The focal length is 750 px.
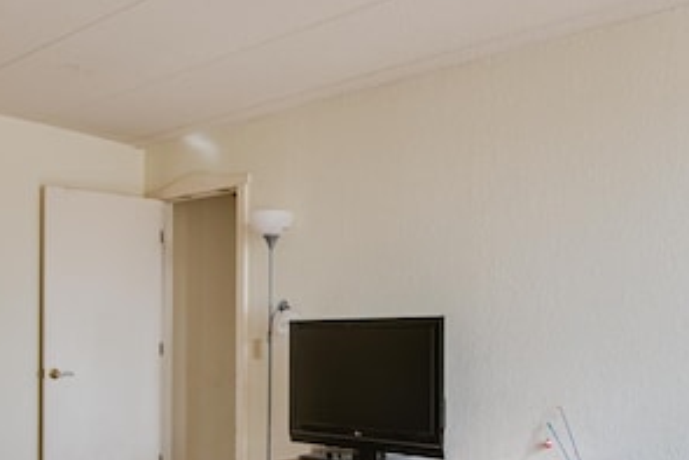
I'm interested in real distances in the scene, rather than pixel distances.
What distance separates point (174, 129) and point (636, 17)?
9.55 feet

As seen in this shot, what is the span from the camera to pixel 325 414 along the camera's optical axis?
3.72 m

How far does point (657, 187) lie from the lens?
3196 mm

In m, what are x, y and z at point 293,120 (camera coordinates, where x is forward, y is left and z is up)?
(4.53, 0.31, 0.63)

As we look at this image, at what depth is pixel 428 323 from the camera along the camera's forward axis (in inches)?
137

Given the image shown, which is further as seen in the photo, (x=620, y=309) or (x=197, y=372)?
(x=197, y=372)

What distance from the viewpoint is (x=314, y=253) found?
14.2ft

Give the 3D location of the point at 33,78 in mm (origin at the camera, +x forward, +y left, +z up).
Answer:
(4055, 1651, 788)

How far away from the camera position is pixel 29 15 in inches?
129

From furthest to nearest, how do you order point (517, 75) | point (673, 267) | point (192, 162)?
1. point (192, 162)
2. point (517, 75)
3. point (673, 267)

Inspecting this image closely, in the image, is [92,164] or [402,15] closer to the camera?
[402,15]

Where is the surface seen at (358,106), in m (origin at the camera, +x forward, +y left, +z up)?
(4.25, -0.07, 0.66)

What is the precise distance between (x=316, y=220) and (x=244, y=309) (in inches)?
30.0

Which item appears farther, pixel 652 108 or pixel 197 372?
pixel 197 372

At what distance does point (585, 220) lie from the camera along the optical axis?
11.1ft

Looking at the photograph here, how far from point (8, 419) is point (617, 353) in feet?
11.6

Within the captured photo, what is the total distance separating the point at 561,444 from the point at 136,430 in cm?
293

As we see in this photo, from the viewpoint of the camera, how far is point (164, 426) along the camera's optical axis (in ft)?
16.7

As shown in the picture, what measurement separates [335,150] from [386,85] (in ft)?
1.51

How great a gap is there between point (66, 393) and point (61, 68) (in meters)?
2.03

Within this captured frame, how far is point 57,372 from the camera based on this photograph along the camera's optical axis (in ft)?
15.2

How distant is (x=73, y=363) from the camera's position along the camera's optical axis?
4.71 m

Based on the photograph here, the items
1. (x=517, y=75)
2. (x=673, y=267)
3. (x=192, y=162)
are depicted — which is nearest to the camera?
(x=673, y=267)
